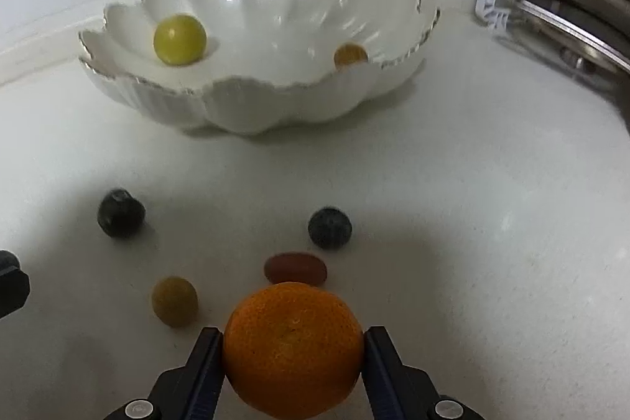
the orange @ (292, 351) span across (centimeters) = 4
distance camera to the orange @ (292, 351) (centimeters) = 10
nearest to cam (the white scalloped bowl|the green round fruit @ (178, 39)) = green round fruit
